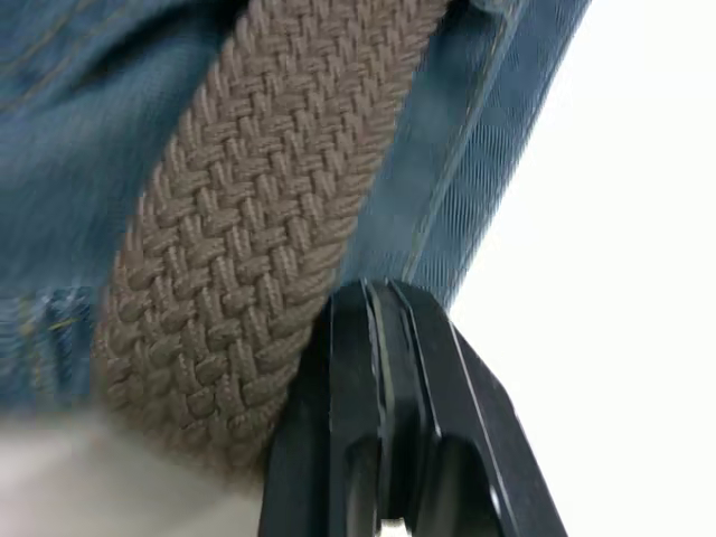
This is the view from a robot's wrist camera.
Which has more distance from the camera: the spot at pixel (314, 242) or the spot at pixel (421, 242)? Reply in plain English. Of the spot at pixel (421, 242) and the spot at pixel (314, 242), the more distant from the viewpoint is the spot at pixel (421, 242).
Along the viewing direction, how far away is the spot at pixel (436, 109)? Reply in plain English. The estimated depth of the spot at pixel (436, 109) from the camera is 10.9 centimetres.
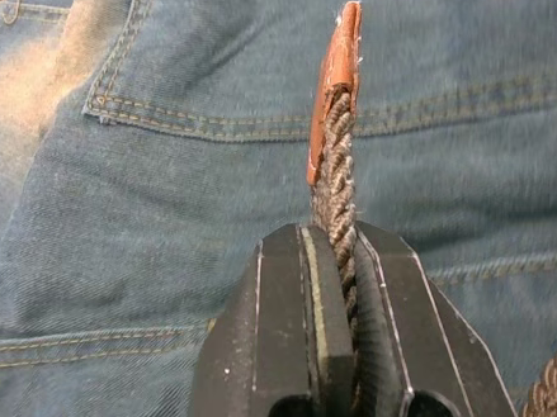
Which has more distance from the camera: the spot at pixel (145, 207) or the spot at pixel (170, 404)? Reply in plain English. Of the spot at pixel (170, 404) and the spot at pixel (145, 207), the more distant from the viewpoint is the spot at pixel (145, 207).
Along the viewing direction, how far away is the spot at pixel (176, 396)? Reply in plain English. The estimated depth of the spot at pixel (176, 396) from the camera is 16.1 centimetres.
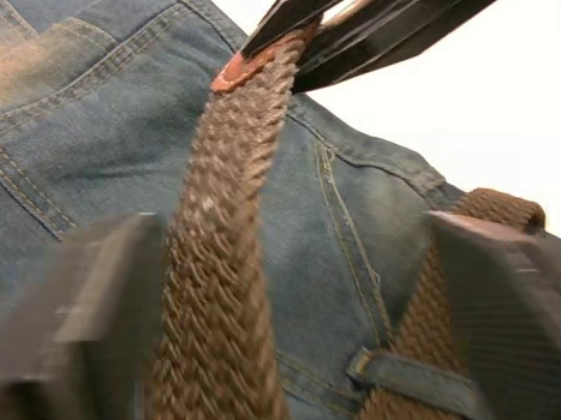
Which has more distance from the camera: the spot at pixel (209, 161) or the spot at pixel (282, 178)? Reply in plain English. Of the spot at pixel (282, 178) and the spot at pixel (209, 161), the more distant from the viewpoint is the spot at pixel (282, 178).
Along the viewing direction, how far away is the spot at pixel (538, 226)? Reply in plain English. The estimated depth of the spot at pixel (538, 226) from the camera is 22.8 centimetres.
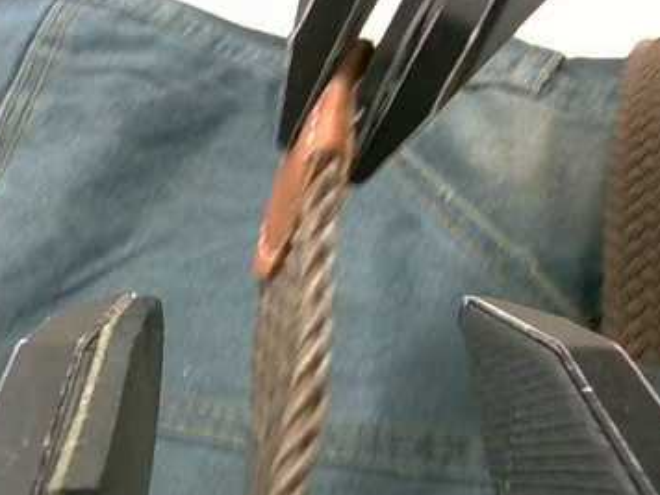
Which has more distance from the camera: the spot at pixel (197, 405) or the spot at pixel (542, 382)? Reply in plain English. Of the spot at pixel (542, 382) and the spot at pixel (197, 405), the more distant from the viewpoint is the spot at pixel (197, 405).
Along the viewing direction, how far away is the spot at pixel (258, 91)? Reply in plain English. The estimated depth of the spot at pixel (258, 91) from the camera is 28.0 centimetres.
